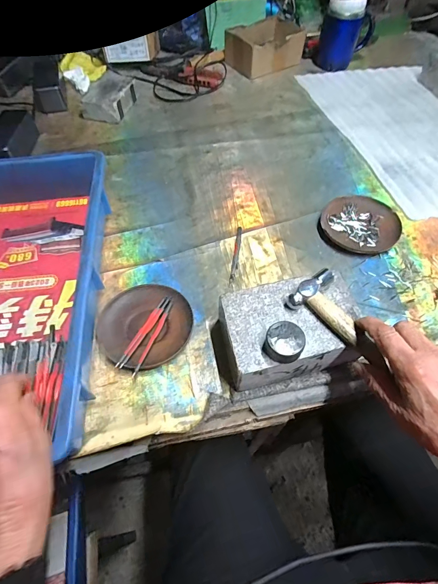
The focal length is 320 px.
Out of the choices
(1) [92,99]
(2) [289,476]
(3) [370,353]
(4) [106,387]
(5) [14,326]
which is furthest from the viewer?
(2) [289,476]

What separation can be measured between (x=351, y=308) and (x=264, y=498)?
0.275m

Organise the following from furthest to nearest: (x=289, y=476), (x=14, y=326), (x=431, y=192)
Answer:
1. (x=289, y=476)
2. (x=431, y=192)
3. (x=14, y=326)

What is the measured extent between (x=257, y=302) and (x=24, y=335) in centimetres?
29.5

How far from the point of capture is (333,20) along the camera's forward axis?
0.734 meters

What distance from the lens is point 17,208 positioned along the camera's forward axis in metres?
0.534

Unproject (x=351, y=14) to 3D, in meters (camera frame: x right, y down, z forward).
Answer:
(0.291, -0.608, 0.708)

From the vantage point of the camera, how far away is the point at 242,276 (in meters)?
0.453

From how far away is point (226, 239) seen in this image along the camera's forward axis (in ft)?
1.590

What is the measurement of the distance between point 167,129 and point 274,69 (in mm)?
332

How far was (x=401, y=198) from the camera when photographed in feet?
1.754

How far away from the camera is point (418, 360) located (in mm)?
254

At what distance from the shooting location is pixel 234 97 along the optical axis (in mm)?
718

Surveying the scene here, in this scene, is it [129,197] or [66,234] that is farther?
[129,197]

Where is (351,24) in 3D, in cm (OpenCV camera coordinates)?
(29.6, -59.9, 72.3)

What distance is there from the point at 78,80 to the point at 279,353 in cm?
78.1

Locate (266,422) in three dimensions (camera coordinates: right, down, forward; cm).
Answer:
(5.6, 15.4, 38.1)

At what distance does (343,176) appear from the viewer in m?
0.574

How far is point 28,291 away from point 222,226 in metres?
0.292

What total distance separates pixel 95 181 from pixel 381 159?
0.497 meters

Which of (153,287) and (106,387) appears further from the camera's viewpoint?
(153,287)

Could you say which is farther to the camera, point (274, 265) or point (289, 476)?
point (289, 476)

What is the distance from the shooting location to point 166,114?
69.2 centimetres
